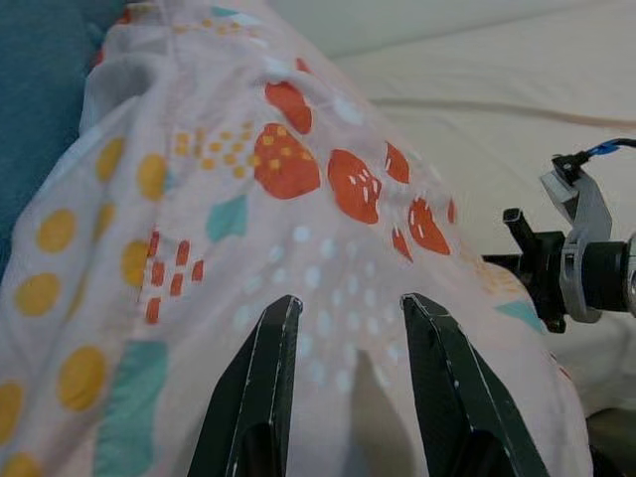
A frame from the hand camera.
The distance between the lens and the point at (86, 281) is 12cm.
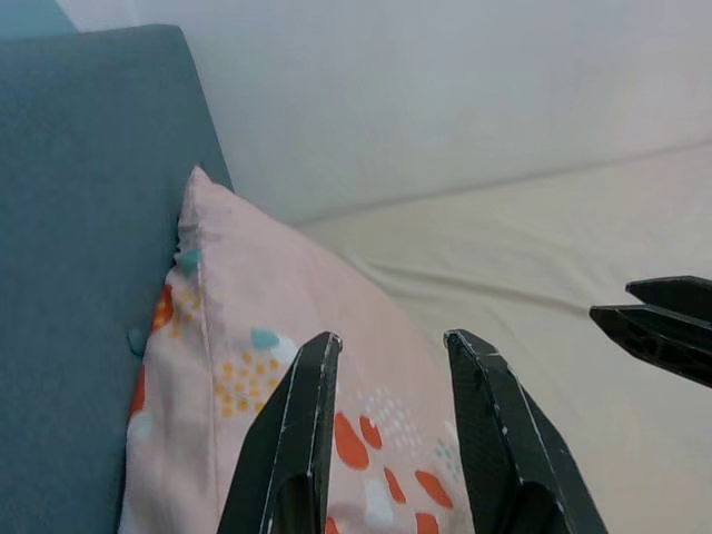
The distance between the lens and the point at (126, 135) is 41cm.
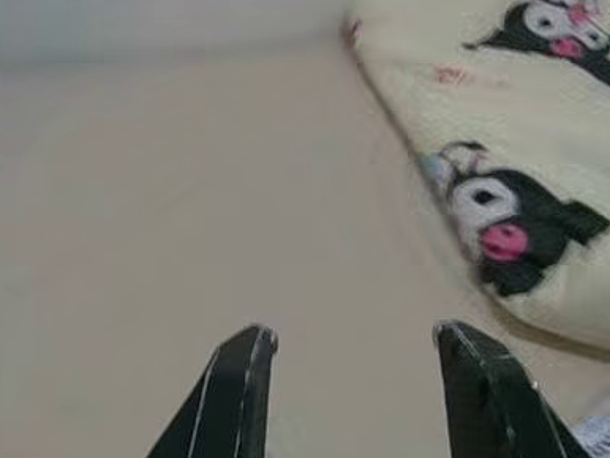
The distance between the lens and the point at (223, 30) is 93cm.
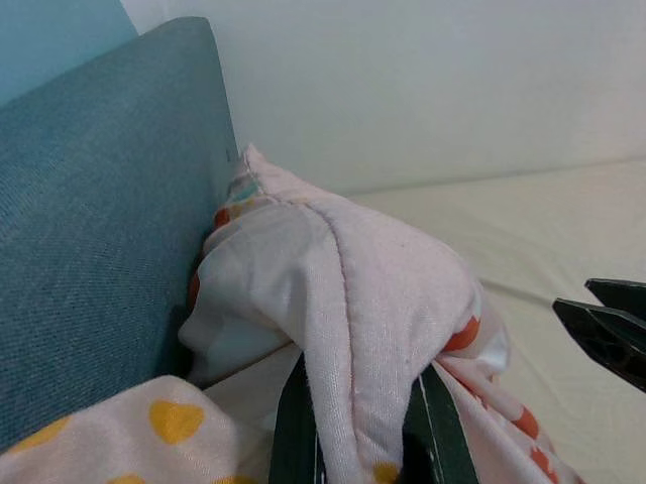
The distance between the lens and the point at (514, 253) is 71cm.
